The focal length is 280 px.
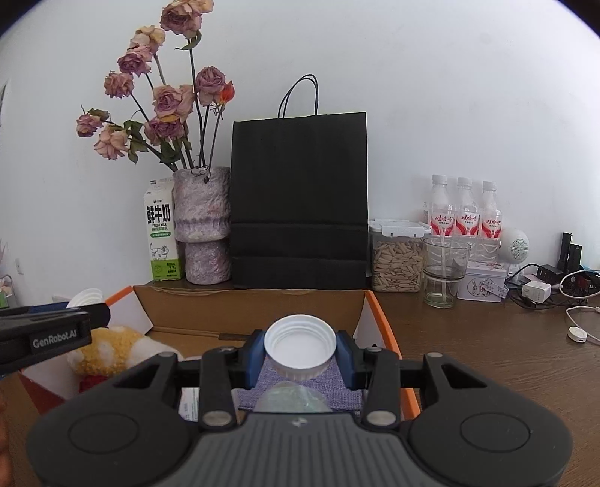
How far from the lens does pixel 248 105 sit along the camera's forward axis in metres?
0.55

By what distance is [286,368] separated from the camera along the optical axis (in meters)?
0.12

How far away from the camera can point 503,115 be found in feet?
1.47

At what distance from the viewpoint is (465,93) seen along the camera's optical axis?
0.46 m

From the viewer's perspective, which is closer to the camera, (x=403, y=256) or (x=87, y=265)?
(x=403, y=256)

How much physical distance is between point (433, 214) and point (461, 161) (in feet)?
0.51

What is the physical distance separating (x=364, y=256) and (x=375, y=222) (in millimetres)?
97

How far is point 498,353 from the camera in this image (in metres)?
0.29

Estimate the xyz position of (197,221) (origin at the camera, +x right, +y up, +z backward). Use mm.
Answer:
(-204, 96, -518)

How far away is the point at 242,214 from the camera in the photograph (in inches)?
20.15

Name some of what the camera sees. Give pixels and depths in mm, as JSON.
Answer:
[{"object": "white lid", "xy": [300, 347], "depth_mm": 129}]

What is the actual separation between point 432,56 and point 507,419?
706mm

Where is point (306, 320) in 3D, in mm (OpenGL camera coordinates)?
(3, -25, -139)

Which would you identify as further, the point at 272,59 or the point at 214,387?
the point at 272,59

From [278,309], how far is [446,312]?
28.1 cm

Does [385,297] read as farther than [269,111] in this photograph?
No

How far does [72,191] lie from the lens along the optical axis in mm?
702

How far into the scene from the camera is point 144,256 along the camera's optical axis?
0.71 metres
